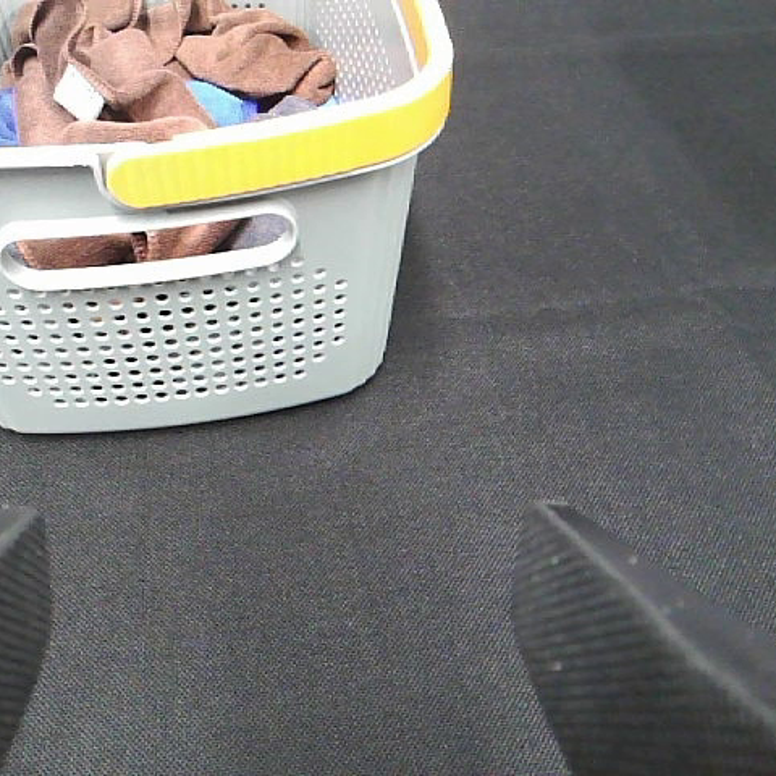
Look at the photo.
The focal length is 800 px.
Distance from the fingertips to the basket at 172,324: 10.1 inches.
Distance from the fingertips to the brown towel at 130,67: 17.6 inches.
